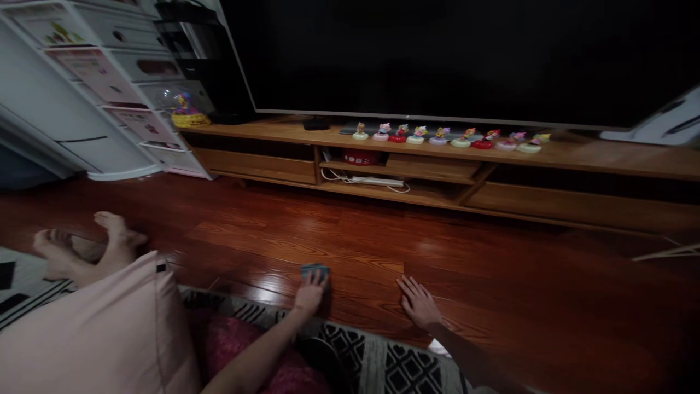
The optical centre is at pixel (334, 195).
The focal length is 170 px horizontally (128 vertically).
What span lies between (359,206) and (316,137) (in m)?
0.49

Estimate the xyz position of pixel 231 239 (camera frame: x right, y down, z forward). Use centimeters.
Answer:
(-43.7, 24.6, 72.6)

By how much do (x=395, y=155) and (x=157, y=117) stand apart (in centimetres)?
106.3

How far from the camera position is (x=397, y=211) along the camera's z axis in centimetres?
88.4

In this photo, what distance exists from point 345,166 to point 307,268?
1.709ft

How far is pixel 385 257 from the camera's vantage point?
667mm

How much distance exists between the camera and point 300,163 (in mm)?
694

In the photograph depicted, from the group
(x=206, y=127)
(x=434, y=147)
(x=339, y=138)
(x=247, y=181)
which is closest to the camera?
(x=434, y=147)

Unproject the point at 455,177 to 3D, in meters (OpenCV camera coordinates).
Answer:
(0.436, -0.089, 0.622)

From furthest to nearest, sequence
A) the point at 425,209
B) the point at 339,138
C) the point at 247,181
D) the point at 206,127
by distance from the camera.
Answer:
the point at 247,181
the point at 425,209
the point at 206,127
the point at 339,138

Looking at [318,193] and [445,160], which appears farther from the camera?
[318,193]

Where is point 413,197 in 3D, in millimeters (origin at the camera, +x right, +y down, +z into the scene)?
(327, 10, 711)

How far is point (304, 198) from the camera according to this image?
0.95m

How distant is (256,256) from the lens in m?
0.66

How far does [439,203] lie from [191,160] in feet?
4.30

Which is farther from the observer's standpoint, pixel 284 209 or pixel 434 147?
pixel 284 209

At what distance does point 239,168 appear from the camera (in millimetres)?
810

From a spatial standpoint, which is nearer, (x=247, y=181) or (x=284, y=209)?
(x=284, y=209)

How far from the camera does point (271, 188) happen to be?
1005 millimetres

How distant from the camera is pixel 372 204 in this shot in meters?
0.91

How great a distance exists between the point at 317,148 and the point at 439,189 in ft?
1.86

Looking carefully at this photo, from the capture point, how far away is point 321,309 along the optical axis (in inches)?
19.55

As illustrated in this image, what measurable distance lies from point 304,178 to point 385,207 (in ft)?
1.51
